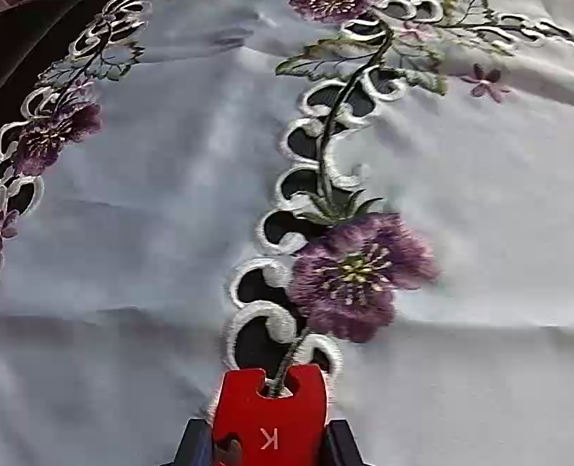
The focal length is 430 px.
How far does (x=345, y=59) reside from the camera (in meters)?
0.236

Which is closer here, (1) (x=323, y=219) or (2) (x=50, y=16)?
(1) (x=323, y=219)

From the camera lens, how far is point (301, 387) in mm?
110

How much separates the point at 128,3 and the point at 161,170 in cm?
20.8

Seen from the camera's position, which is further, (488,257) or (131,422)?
(488,257)

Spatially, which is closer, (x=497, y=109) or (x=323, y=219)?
(x=323, y=219)

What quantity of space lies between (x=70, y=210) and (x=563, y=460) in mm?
239

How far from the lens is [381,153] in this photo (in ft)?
0.646

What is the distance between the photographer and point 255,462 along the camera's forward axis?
9.8 cm

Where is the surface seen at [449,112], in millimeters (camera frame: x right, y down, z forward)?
(85, -66, 211)

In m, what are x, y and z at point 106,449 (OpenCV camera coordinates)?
(-0.066, 0.076, 0.132)

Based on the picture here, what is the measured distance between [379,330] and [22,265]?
0.163 m

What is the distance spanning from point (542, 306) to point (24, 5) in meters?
0.548

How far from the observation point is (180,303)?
6.37 inches

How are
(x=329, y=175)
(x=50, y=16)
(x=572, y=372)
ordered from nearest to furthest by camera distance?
1. (x=572, y=372)
2. (x=329, y=175)
3. (x=50, y=16)

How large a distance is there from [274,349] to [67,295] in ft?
0.303

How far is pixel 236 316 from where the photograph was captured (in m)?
0.157

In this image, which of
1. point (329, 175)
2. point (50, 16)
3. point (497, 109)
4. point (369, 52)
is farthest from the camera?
point (50, 16)

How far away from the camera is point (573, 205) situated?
178 millimetres

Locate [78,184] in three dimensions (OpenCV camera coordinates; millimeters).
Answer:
(-104, -28, 201)

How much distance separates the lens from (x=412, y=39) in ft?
0.801

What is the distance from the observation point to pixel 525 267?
0.532 feet

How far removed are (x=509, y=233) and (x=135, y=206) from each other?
167 mm
